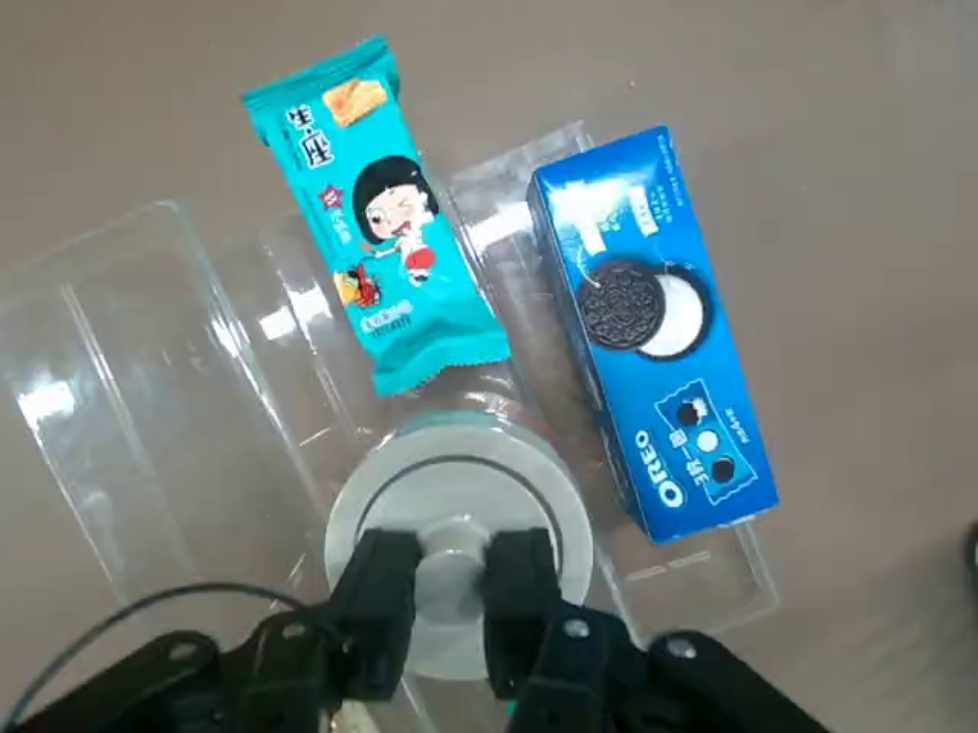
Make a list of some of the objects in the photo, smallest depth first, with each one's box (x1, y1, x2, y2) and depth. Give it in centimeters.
- teal snack packet: [241, 38, 510, 396]; 20.7 cm
- blue Oreo box: [529, 127, 778, 542]; 25.4 cm
- clear plastic tray: [0, 125, 776, 731]; 33.7 cm

